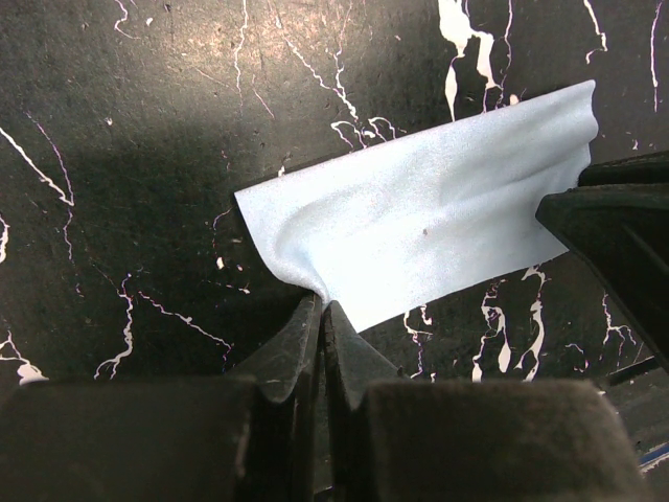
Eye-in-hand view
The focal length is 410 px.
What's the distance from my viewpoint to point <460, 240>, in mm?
About 158 mm.

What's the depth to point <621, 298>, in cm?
About 13.8 cm.

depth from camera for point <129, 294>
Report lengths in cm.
About 13.1 cm.

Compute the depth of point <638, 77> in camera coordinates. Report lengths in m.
About 0.162 m.

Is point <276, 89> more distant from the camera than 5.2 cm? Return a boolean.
True

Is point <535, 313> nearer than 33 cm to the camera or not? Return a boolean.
True

